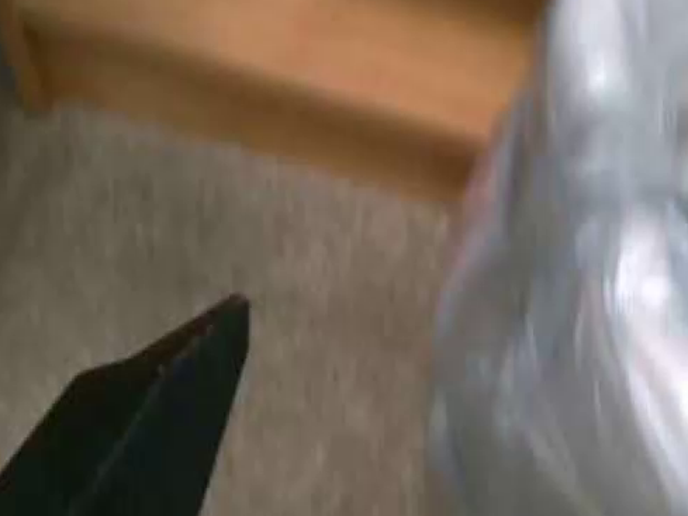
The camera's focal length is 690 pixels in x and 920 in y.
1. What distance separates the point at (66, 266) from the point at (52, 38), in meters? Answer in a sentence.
The point at (66, 266) and the point at (52, 38) sit about 0.099m from each other.
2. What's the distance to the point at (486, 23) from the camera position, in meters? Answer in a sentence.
From the viewpoint of this photo, the point at (486, 23) is 0.441m away.
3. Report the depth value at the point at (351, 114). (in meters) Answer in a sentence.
The scene depth at the point at (351, 114) is 0.412m.
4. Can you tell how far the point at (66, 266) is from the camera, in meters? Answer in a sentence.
The point at (66, 266) appears at a camera distance of 0.410m.
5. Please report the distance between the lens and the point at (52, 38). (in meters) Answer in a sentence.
From the lens, the point at (52, 38) is about 0.428m away.
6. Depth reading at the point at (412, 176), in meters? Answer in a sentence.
From the look of it, the point at (412, 176) is 0.435m from the camera.
